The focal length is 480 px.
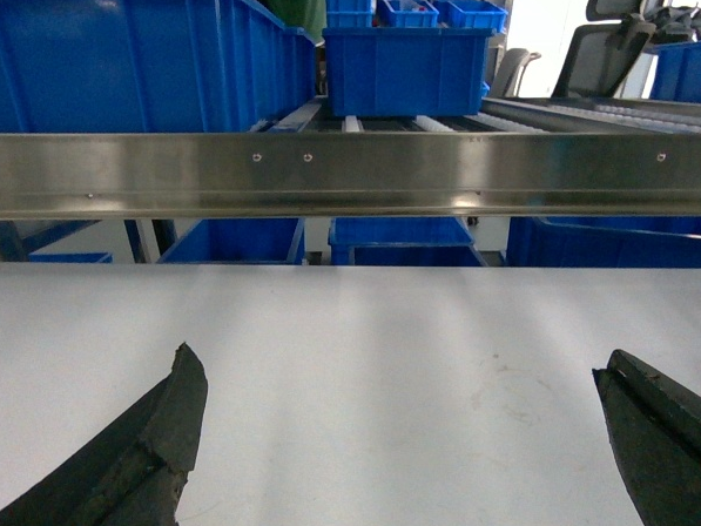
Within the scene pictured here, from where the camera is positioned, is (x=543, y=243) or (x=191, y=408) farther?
(x=543, y=243)

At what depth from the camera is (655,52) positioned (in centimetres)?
127.1

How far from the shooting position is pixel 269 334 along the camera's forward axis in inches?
20.18

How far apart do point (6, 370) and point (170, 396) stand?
49.6cm

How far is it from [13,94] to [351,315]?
43.1 centimetres

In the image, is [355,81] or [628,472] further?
[355,81]

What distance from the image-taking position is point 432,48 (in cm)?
93.0

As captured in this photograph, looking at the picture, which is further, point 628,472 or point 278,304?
point 278,304

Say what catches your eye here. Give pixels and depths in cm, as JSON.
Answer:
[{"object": "table", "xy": [366, 364], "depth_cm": 47.0}]

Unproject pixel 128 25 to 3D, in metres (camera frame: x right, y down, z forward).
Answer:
(-0.225, -0.242, 0.488)

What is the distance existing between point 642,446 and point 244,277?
0.562 metres

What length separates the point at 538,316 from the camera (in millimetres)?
541

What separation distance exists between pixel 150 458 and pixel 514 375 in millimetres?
426

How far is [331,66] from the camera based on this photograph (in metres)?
0.946

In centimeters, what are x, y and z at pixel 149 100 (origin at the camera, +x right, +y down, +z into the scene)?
(-21.9, -17.8, 52.4)

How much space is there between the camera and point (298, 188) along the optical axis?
54.8 centimetres

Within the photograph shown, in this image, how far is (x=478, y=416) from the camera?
41.1cm

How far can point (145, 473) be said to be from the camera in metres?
0.082
